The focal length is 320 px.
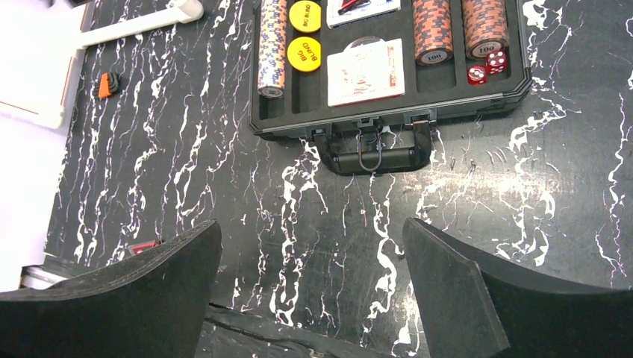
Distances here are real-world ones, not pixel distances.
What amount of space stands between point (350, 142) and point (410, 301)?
0.694 feet

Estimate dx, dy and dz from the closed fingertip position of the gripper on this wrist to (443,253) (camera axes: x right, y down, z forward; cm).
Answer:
(4.2, 0.4, -4.7)

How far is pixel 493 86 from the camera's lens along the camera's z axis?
325 mm

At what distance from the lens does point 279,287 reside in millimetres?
446

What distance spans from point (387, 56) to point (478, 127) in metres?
0.134

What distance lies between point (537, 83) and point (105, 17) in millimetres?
841

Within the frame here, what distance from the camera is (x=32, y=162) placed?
675 mm

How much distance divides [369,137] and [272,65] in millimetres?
161

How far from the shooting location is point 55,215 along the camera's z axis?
0.684m

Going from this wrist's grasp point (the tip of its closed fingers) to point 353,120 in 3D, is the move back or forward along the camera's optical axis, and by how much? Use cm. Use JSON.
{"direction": "forward", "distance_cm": 23.2}

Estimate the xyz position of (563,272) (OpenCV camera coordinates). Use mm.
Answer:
(248, 91, 322)

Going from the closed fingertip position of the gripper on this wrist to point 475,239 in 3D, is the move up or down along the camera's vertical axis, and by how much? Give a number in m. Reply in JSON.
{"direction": "down", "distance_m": 0.044}

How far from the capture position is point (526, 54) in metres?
0.317

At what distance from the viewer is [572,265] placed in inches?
12.59

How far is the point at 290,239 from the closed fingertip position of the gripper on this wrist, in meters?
0.309

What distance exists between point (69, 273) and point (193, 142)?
388mm

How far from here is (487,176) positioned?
0.362 metres

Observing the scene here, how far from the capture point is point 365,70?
1.220 feet

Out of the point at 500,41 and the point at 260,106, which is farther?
the point at 260,106

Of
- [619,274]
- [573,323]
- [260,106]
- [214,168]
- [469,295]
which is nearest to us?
[573,323]

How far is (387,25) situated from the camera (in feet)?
1.244

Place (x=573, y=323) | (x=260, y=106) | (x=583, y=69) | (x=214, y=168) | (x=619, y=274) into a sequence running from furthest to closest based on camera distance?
(x=214, y=168) → (x=260, y=106) → (x=583, y=69) → (x=619, y=274) → (x=573, y=323)

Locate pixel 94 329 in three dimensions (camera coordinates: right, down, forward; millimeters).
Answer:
(-44, 29, 63)

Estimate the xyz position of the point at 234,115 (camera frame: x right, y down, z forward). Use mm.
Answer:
(-135, -108, 524)

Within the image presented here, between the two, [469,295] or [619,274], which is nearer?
[469,295]

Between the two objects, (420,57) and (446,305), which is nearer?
(446,305)

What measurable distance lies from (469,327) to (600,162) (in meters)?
0.346
